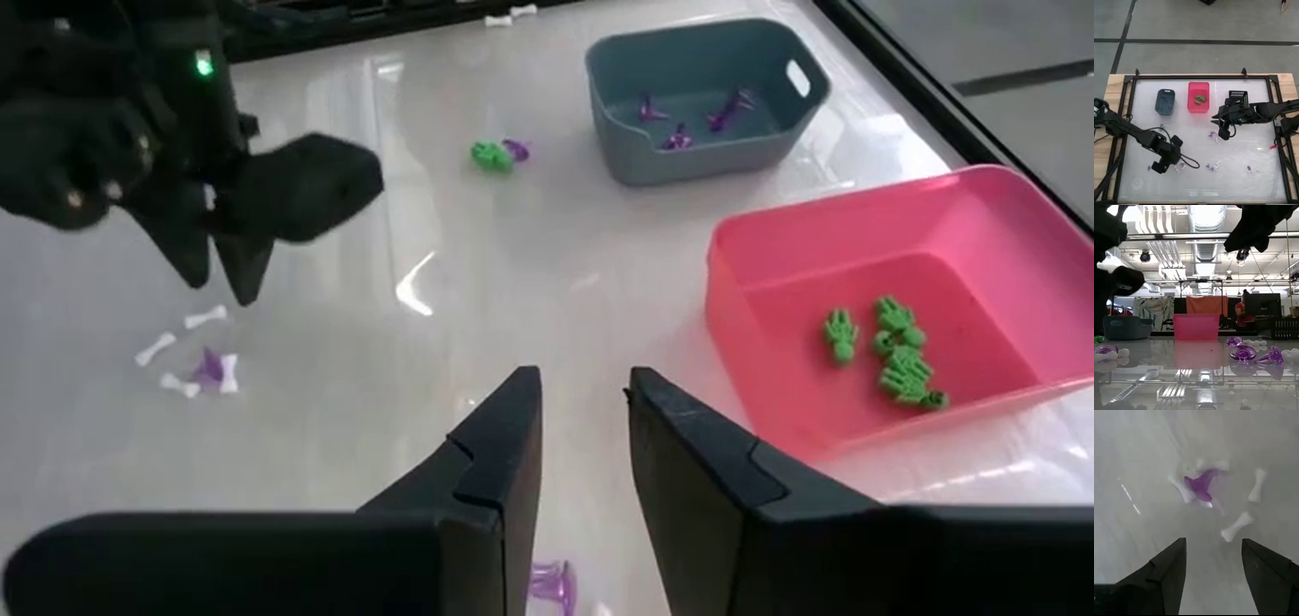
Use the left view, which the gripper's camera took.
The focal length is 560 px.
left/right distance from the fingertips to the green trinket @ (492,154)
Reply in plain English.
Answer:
Relative to the jaws, the side-to-side position of the green trinket @ (492,154) is 4.9 centimeters left.
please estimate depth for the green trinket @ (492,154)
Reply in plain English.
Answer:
The distance between the lens and the green trinket @ (492,154) is 41.1 centimeters.
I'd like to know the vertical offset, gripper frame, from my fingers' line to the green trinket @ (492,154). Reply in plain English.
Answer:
On the wrist cam picture, the green trinket @ (492,154) is away from where the fingers aim, vertically, by 1.4 centimeters up.
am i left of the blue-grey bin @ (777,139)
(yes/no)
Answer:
yes
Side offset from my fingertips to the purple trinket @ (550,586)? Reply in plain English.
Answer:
The horizontal offset in the image from the tool tip to the purple trinket @ (550,586) is 0.7 centimeters left.
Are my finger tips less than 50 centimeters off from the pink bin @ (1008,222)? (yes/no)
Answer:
yes
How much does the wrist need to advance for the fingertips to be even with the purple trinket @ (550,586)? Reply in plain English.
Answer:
The remaining forward travel before the fingers are even with the purple trinket @ (550,586) is 10.4 centimeters.
